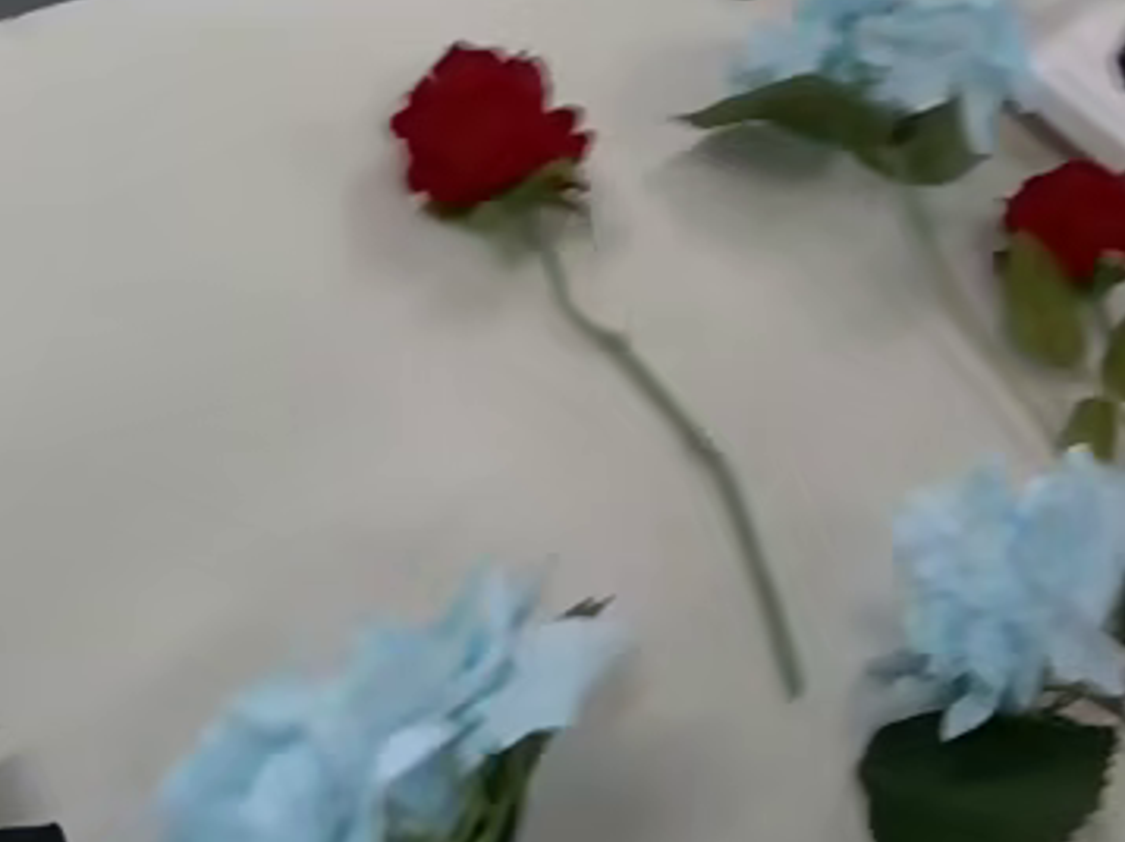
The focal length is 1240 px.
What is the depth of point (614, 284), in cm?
56.7
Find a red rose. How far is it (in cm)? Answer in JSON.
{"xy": [469, 130], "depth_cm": 52.6}
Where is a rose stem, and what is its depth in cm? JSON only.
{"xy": [623, 353], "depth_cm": 54.3}
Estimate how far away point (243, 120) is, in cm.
55.3
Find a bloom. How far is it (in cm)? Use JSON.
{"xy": [994, 598], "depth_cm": 43.3}
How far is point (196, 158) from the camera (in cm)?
53.0
